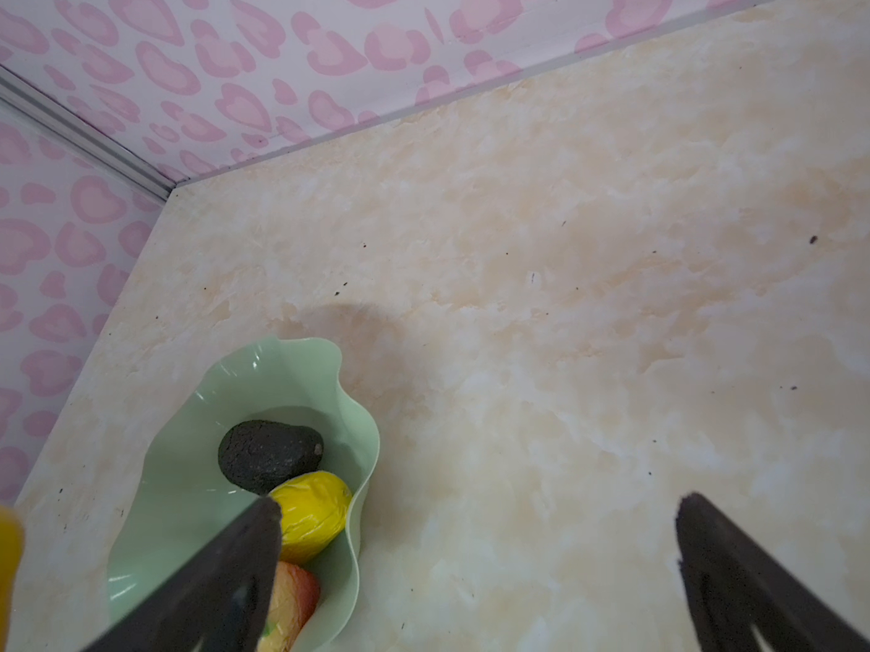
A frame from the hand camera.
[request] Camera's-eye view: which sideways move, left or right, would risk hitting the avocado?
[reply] Left.
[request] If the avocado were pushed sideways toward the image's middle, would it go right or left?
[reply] Right.
